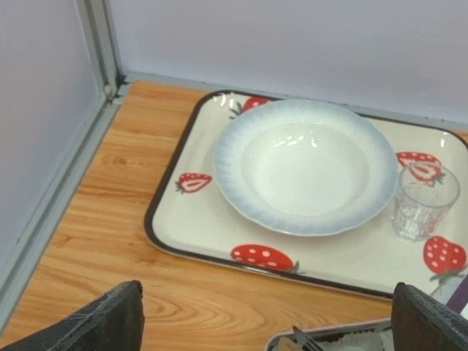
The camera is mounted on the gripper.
Input: Pushing the strawberry-patterned tray near <361, 260> rightward: does that bring it nearer the image centre?
Output: no
Input: Right or left: which direction should I push the strawberry-patterned tray near <361, 260> to widen its gap from the photo's centre line?
Output: right
